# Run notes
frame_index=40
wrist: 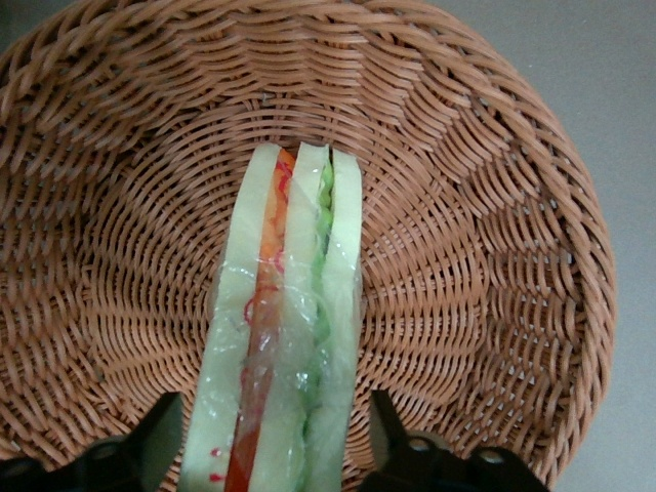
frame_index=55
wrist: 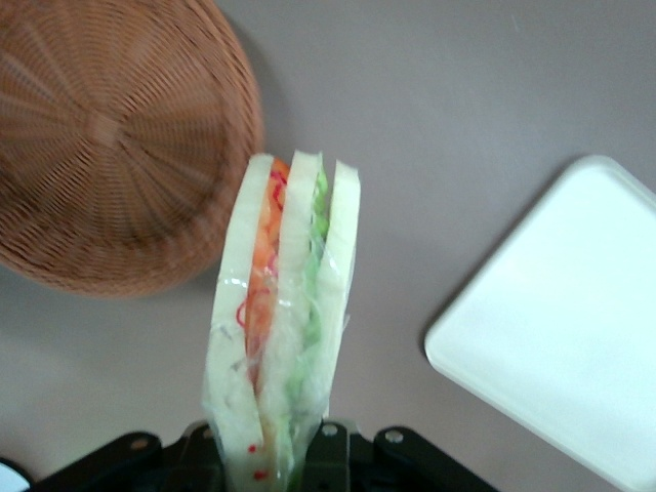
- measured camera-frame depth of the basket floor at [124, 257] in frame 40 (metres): 0.21
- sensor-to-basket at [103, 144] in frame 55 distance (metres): 0.36
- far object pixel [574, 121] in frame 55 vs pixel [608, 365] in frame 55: pixel [608, 365] in frame 55
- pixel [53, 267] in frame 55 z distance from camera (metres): 0.35
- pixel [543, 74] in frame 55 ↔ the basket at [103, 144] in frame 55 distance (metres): 0.41
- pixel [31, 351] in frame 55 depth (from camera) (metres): 0.43
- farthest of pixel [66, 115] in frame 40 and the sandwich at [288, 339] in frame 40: pixel [66, 115] in frame 40
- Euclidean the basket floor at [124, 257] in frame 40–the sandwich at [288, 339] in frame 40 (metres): 0.12
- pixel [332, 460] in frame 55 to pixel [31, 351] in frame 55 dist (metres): 0.47
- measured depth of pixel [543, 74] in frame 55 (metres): 0.36
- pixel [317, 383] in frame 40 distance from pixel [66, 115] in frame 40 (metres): 0.16
